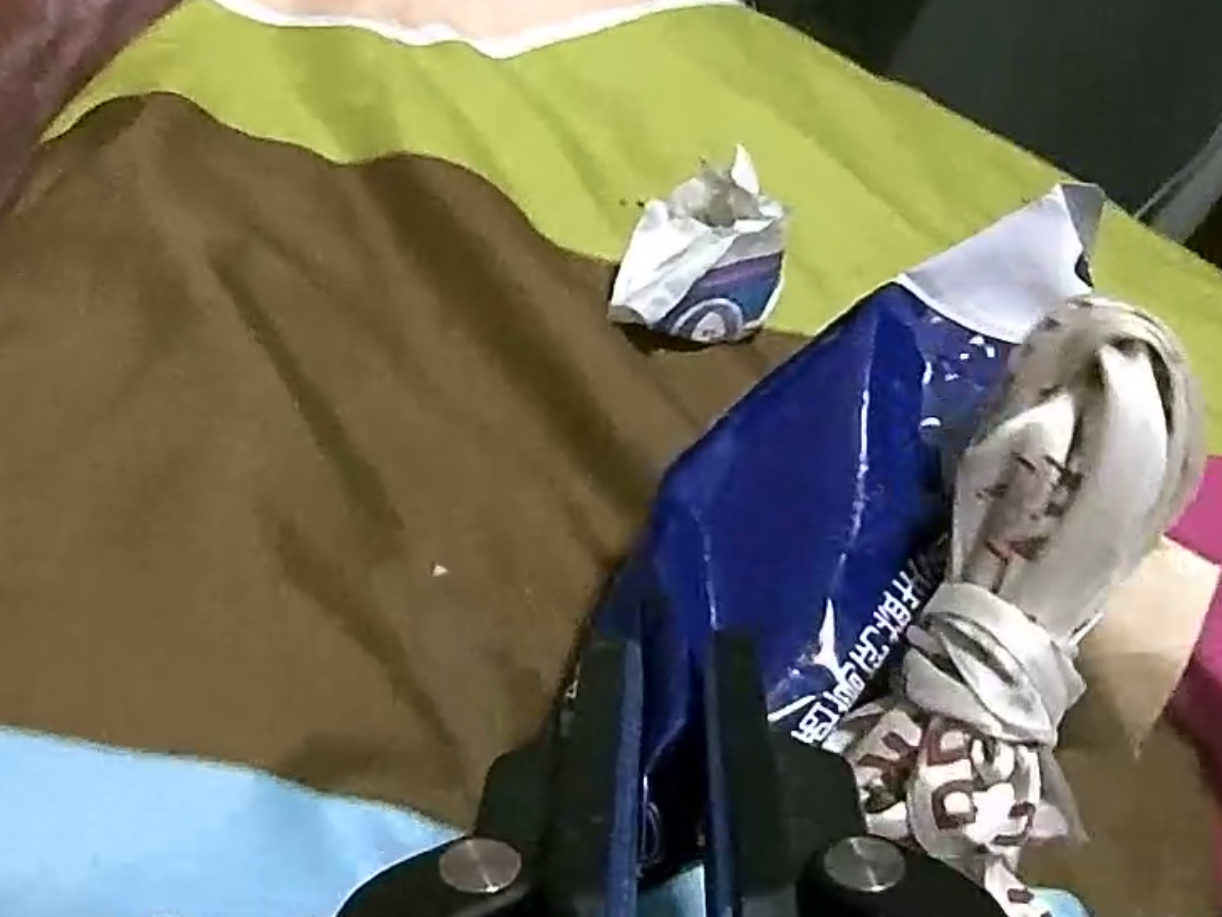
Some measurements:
Q: distance between the knotted white printed bag at pixel (1056, 547) and the blue plastic wrapper at pixel (805, 497), in centimeters? Roughly is fine. Leave out the unit. 3
Please work out how wide the small crumpled white-and-blue wrapper at pixel (704, 270) is. (Unit: centimeters) Roughly is fine. Leave out the unit. 3
Let me know the depth of the blue plastic wrapper at pixel (805, 497). (Unit: centimeters) Roughly is fine. Leave out the unit. 14
From where this photo was taken, how far away is the small crumpled white-and-blue wrapper at pixel (704, 270), in centimeters? Roughly is fine. Leave out the unit. 21
I need the actual distance from the small crumpled white-and-blue wrapper at pixel (704, 270) to the colourful cloth-covered table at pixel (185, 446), not the on-screen one. (Unit: centimeters) Roughly is fine. Leave out the unit. 11
